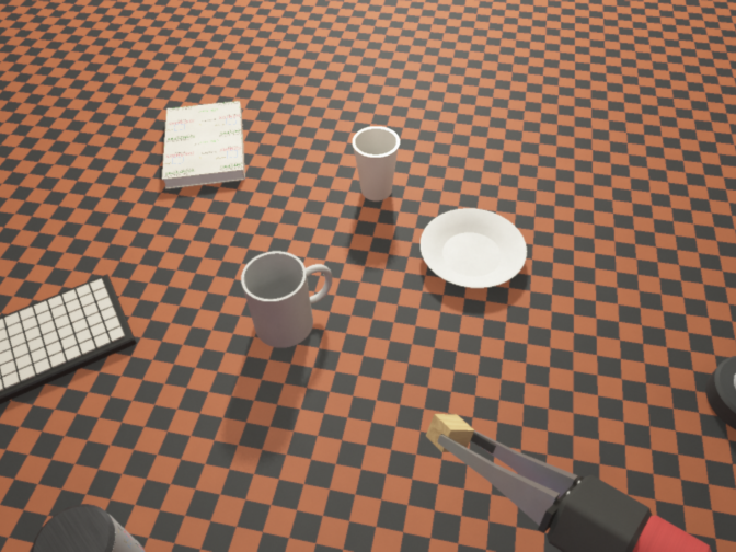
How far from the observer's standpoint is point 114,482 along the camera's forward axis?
0.711m

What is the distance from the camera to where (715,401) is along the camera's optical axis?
0.738 m

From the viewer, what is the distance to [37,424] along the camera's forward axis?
75.8cm

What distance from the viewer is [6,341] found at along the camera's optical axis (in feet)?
2.674

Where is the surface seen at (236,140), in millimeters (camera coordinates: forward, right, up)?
(1056, -224, 230)

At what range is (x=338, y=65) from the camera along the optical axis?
123.3 cm

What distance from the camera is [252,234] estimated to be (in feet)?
3.113

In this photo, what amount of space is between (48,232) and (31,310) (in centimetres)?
16.5

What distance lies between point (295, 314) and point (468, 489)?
290mm

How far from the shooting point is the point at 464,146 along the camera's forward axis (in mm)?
1070

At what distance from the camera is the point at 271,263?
0.801m

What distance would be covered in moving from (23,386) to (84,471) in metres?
0.146

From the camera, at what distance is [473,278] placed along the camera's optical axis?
0.877 m

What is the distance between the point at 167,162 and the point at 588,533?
32.61 inches

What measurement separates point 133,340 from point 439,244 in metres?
0.446

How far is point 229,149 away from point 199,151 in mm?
49

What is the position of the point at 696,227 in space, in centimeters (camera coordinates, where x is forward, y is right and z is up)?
(94.1, 50.0, 7.5)

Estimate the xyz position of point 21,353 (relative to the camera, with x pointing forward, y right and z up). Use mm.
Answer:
(803, -446, -99)
